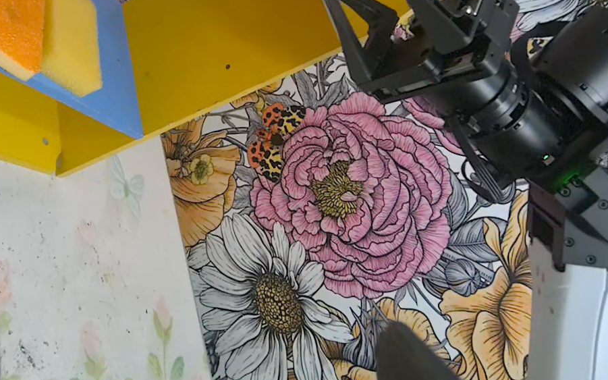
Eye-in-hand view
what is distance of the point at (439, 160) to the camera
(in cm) 88.4cm
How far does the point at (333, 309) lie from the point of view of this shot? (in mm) 898mm
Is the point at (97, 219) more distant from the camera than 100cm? no
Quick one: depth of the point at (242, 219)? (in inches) 37.4in
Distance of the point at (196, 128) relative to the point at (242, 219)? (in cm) 21.8cm
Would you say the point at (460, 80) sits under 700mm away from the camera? yes
